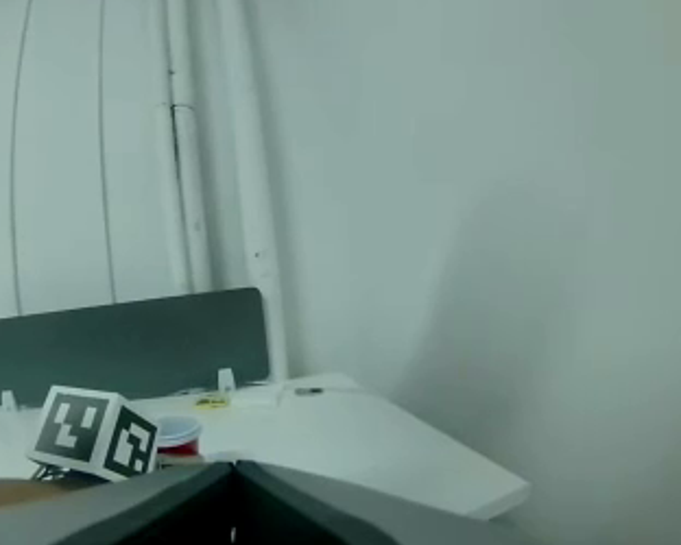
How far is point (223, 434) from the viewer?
50.1 centimetres

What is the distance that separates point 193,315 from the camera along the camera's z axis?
723mm

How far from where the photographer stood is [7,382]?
0.521 m

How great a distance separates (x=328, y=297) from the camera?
986 mm

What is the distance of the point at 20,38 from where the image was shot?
665 millimetres

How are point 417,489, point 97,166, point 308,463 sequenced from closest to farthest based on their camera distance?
1. point 417,489
2. point 308,463
3. point 97,166

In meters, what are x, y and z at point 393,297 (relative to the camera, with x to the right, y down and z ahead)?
(0.123, 0.056, 0.775)

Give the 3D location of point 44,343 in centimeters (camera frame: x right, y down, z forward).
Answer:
(-69.6, 16.3, 57.3)

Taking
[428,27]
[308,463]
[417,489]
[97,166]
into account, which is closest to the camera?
[417,489]

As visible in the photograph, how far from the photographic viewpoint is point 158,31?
800 millimetres

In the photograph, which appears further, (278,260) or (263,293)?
(278,260)

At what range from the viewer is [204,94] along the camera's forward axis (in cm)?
90.0

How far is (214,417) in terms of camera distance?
0.574 meters

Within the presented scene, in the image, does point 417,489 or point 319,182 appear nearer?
point 417,489

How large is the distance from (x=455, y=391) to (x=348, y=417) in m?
0.203

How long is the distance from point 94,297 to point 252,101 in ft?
2.358

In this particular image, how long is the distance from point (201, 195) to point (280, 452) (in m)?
0.685

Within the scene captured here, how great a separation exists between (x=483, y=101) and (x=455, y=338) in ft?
1.271

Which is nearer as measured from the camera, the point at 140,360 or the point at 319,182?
the point at 140,360

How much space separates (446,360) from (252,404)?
39.7cm

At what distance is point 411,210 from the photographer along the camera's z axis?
690mm

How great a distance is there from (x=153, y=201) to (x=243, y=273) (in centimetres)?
32.8

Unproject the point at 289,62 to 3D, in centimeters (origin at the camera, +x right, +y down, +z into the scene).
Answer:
(-13.7, -70.7, 102.1)
